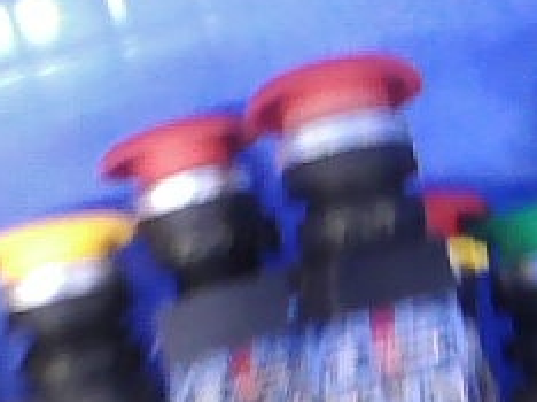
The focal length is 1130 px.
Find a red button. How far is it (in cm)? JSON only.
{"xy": [354, 83], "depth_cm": 23.0}
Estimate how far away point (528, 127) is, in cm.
28.3
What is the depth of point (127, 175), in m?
0.258
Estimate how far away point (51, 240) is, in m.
0.241
